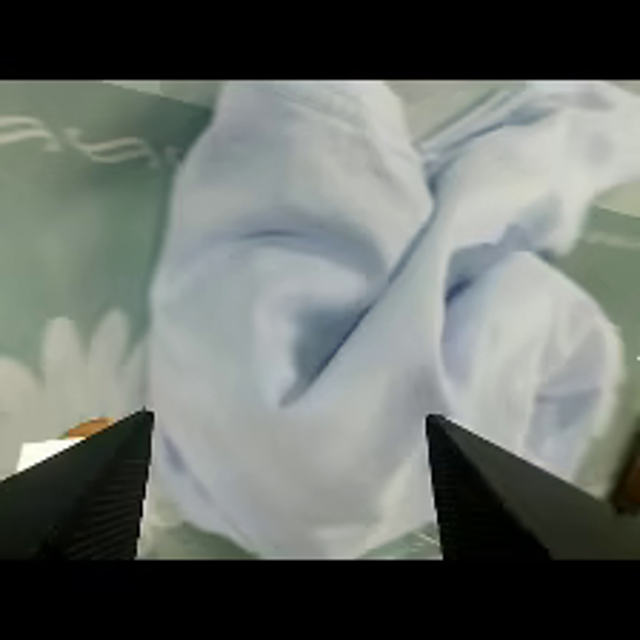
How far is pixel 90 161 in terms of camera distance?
21.0 cm

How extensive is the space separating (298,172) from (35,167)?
3.83 inches

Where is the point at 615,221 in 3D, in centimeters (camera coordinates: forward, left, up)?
(46.6, -21.6, 7.5)

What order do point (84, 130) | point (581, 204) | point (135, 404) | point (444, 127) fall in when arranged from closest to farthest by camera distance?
point (84, 130) → point (135, 404) → point (444, 127) → point (581, 204)

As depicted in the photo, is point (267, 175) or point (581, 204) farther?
point (581, 204)

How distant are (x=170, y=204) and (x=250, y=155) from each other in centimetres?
3.6

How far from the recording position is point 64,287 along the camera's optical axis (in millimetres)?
218

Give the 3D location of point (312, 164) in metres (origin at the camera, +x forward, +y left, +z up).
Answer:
(0.262, -0.006, 0.064)

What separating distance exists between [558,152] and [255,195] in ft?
0.689

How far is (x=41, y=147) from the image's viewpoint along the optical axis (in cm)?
19.9

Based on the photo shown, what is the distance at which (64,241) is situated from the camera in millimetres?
213

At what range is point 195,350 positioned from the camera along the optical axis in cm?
25.9

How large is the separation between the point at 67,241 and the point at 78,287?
16 mm

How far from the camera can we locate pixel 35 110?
0.195 meters

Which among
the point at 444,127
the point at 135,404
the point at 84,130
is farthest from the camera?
the point at 444,127

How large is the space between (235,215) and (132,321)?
5.3cm

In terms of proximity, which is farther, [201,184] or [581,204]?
[581,204]

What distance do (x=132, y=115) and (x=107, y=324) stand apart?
0.226 ft

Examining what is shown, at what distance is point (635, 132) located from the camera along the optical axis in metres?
0.428

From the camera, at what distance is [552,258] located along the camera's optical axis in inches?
16.74

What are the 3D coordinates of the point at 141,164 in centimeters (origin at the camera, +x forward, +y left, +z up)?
(22.1, 5.1, 5.4)

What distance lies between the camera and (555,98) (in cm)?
36.0
